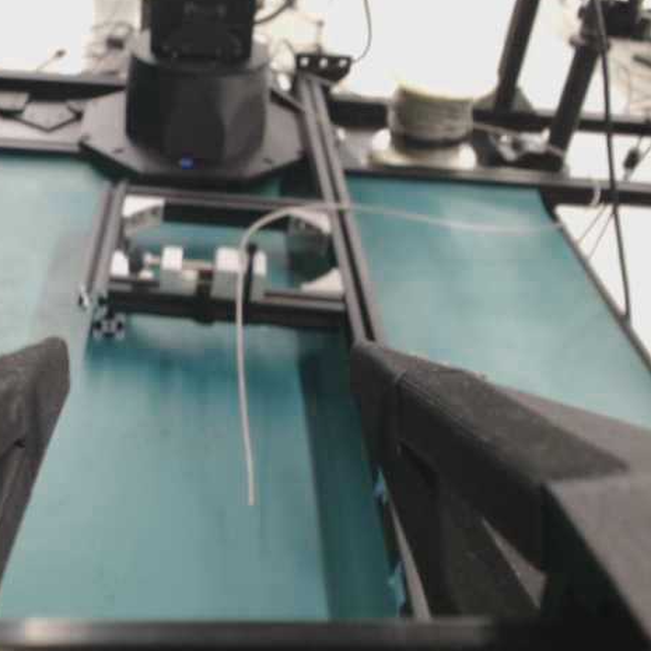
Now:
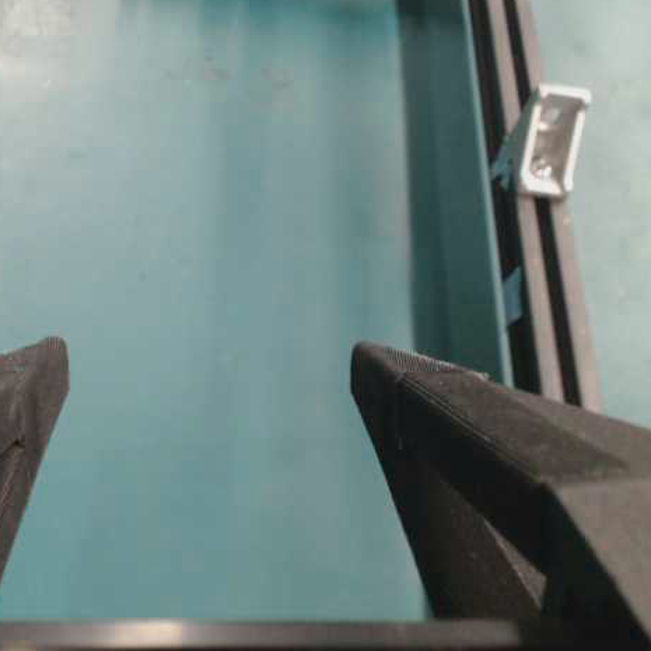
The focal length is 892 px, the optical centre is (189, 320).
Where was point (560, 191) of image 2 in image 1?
hidden
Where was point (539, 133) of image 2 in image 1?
hidden
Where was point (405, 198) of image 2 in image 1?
[315, 518]
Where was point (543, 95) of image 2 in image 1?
hidden
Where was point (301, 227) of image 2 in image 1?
[235, 548]
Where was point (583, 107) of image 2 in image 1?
hidden
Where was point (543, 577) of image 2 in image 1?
on the gripper
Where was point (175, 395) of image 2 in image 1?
out of view
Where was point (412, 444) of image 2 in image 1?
on the gripper
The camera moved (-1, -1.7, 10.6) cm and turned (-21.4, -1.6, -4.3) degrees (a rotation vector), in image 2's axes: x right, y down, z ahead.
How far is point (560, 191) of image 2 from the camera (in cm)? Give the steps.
Match in image 1: hidden, so can't triangulate
Estimated depth ≈ 31.8 cm
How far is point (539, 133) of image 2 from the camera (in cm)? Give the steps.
Match in image 1: hidden, so can't triangulate
Estimated depth ≈ 32.7 cm
